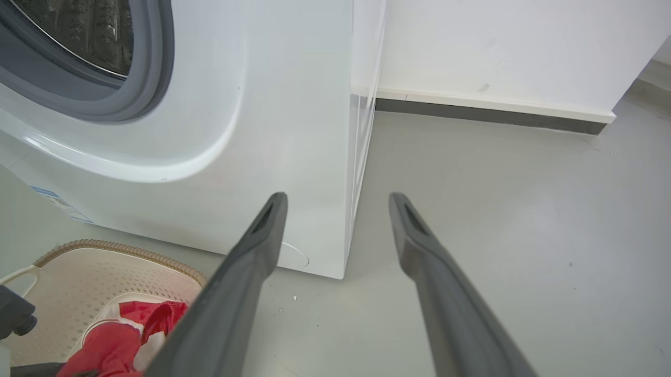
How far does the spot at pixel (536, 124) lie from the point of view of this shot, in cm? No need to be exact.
76 cm

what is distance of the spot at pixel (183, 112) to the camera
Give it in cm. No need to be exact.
26 cm

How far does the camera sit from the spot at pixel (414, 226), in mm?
90 mm

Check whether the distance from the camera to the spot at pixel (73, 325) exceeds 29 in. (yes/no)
No

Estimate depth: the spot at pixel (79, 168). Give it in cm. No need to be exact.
35 cm

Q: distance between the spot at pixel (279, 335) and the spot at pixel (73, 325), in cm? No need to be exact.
34 cm

